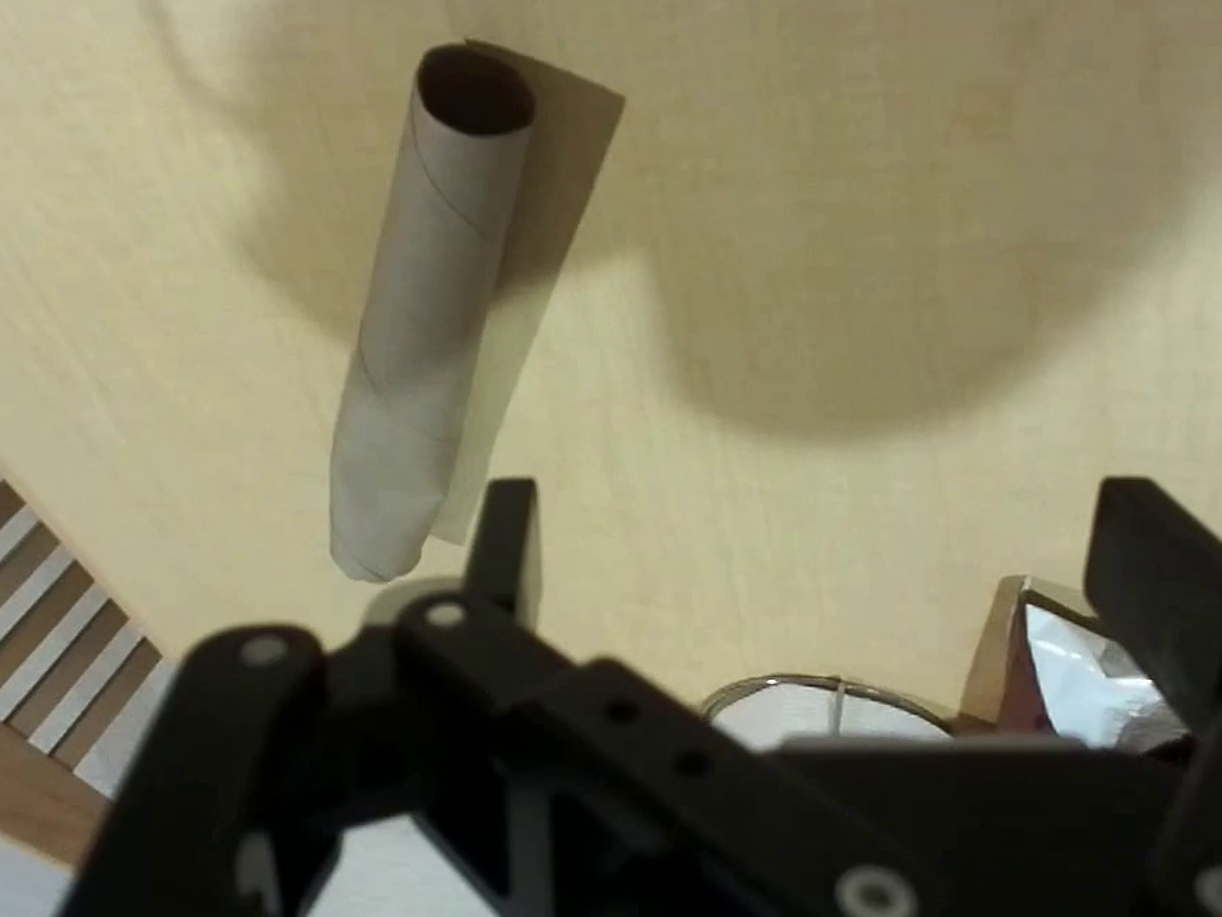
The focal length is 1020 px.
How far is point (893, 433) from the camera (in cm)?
40.2
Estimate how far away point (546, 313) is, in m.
0.40
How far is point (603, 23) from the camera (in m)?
0.31
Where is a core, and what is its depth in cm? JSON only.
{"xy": [413, 344], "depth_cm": 38.1}
